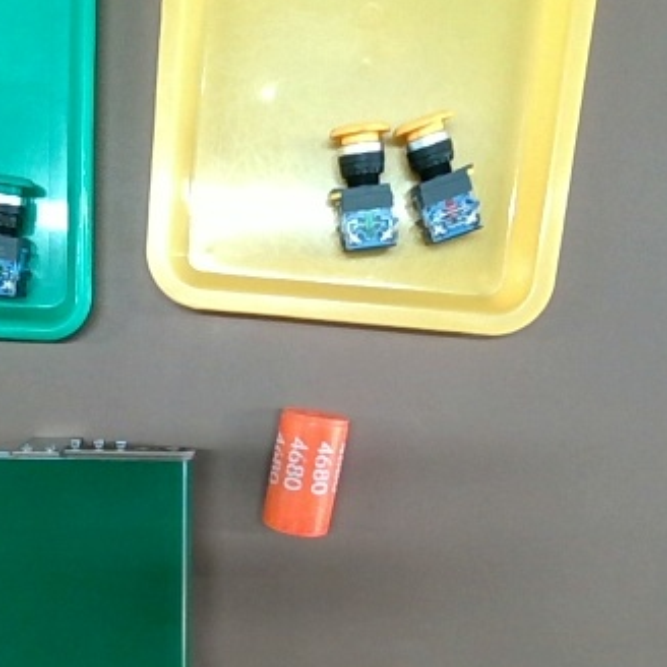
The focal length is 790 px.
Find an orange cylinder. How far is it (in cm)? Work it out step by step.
Location: (308, 440)
Endpoints: (294, 533), (316, 411)
Span in the image = √((316 - 294)² + (533 - 411)²) = 124 px
Actual span ≈ 8.4 cm
Distance from the camera = focal length × actual span / span in the image = 790 × 8.4 / 124 = 53.5 cm
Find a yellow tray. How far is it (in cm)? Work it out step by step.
Location: (285, 45)
Endpoints: (155, 117), (573, 146)
Span in the image = √((573 - 155)² + (146 - 117)²) = 419 px
Actual span ≈ 26.6 cm
Distance from the camera = focal length × actual span / span in the image = 790 × 26.6 / 419 = 50.2 cm
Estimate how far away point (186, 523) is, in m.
0.504
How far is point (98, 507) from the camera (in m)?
0.497
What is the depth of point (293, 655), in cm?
58.4
